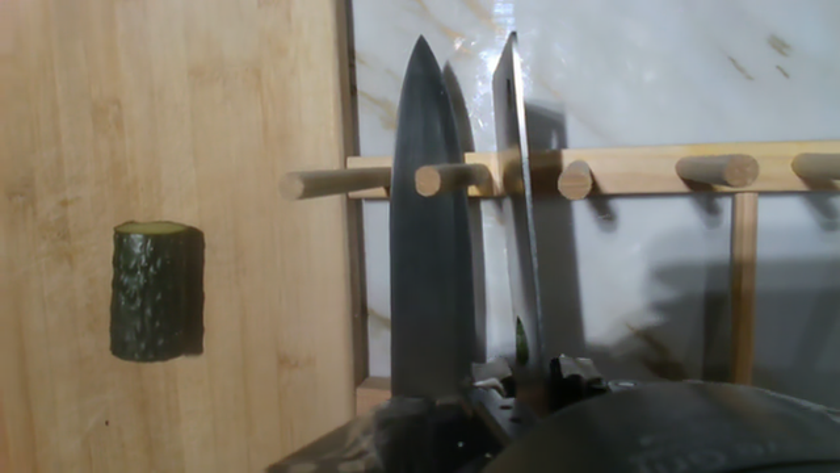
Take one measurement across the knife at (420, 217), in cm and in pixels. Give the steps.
Physical span ≈ 3.5 cm
Endpoints: (389, 218), (467, 217)
Span in pixels = √((467 − 389)² + (218 − 217)²) = 78 px
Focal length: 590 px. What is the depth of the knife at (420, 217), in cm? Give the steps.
Distance from the camera = focal length × physical span ÷ span in pixels = 590 × 3.5 ÷ 78 = 26.5 cm
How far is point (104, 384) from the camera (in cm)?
32.5
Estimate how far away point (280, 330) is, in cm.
29.4
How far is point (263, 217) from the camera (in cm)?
29.0
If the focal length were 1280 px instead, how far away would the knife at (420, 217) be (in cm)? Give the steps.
Distance from the camera = focal length × physical span ÷ span in pixels = 1280 × 3.5 ÷ 78 = 57.4 cm
